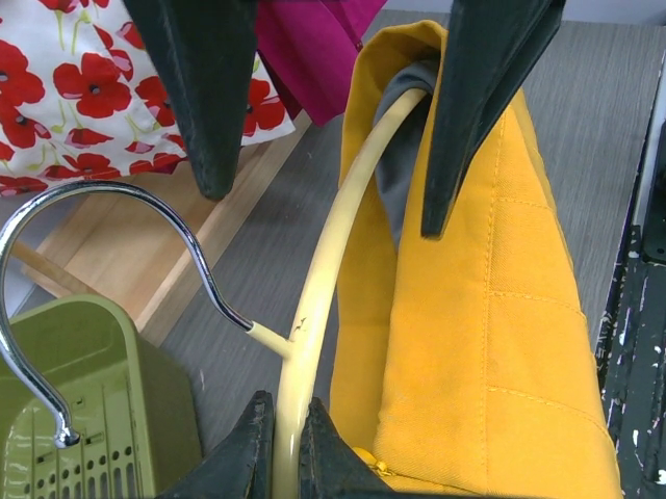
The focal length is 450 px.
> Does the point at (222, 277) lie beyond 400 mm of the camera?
Yes
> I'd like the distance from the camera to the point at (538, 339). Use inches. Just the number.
6.4
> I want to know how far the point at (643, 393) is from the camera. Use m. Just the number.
0.426
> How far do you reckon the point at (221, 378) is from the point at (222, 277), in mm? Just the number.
123
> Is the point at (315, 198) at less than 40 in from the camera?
Yes
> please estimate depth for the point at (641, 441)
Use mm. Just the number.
413
